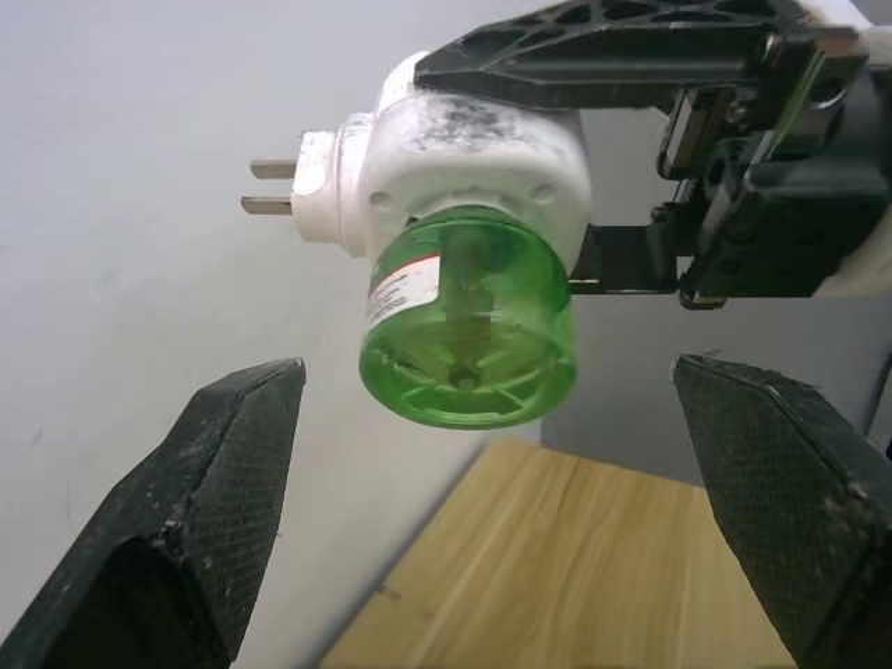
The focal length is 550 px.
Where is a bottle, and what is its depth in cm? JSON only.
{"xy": [468, 319], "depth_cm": 9.4}
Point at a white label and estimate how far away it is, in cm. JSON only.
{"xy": [410, 286], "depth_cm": 9.8}
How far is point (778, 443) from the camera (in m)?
0.072
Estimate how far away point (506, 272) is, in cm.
9.8
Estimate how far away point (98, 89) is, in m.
0.191
